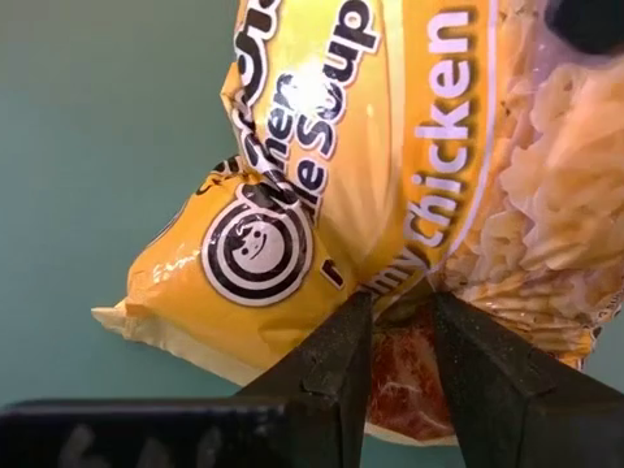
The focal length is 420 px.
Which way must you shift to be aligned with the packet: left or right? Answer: right
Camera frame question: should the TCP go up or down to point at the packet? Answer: up
